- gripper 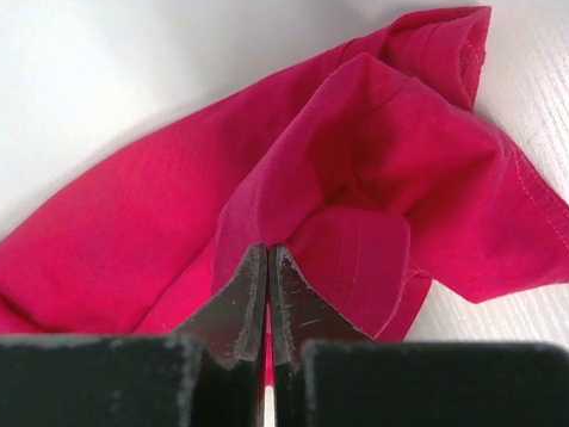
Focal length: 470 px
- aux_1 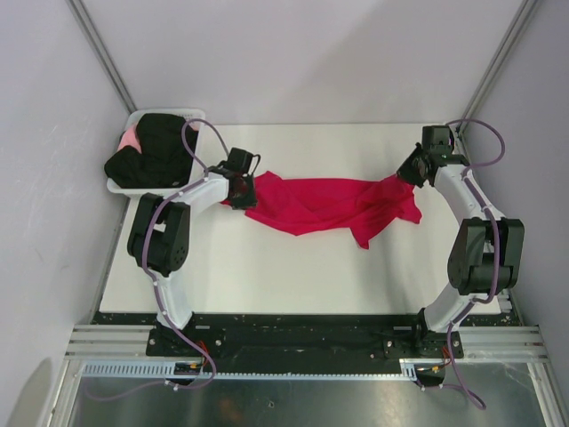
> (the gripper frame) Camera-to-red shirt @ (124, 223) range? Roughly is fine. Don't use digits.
Thirty-three centimetres.
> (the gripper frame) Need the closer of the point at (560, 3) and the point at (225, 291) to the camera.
The point at (225, 291).
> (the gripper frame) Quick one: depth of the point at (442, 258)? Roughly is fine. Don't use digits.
Twenty-three centimetres.
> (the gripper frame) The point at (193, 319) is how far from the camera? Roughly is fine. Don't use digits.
Nine centimetres.
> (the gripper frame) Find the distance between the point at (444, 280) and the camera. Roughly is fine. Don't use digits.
Twenty-three centimetres.
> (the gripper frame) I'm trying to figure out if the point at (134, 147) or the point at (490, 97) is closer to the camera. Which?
The point at (490, 97).
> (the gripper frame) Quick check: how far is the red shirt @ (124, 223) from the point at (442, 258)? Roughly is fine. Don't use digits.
Twenty-two centimetres.
